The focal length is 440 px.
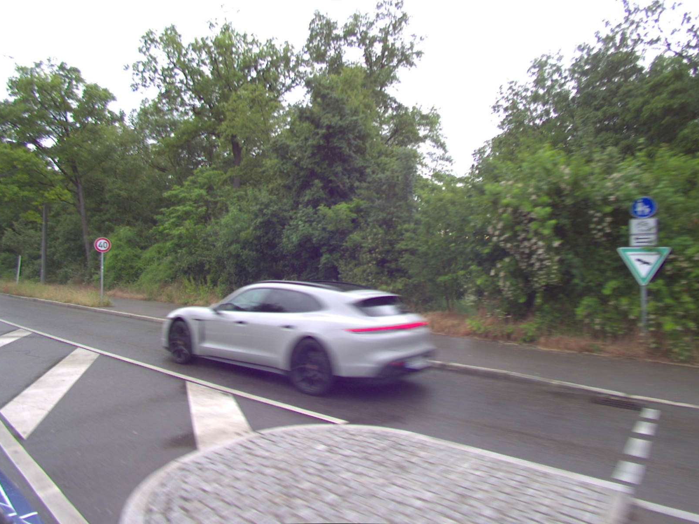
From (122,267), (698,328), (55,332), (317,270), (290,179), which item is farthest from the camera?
(122,267)

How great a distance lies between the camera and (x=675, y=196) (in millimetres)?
8622

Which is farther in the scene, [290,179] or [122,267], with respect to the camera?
[122,267]

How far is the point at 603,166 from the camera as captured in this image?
8.98 metres

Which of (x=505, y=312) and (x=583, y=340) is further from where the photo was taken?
(x=505, y=312)

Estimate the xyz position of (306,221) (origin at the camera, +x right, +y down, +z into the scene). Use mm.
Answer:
(-1681, -1522, 16698)

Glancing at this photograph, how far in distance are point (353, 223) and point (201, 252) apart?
9550 millimetres

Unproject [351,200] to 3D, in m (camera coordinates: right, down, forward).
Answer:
(0.07, -2.46, 17.88)

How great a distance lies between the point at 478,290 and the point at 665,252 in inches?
164

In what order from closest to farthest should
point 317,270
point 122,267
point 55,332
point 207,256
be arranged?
point 55,332 < point 317,270 < point 207,256 < point 122,267

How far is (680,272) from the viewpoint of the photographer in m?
8.68

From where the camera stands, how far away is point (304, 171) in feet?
58.4

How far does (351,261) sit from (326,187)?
386 cm

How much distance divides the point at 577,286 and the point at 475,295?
2.55m

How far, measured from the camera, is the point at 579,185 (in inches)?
352

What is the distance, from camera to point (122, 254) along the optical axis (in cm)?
2971

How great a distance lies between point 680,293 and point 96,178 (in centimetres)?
5005

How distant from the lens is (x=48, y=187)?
115 ft

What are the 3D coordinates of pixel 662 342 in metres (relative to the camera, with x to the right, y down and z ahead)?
(6.09, 1.52, 8.66)

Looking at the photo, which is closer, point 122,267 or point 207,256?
point 207,256

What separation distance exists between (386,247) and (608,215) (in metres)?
7.35

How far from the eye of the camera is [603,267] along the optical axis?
9.49 metres

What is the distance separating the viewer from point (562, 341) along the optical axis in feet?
31.0
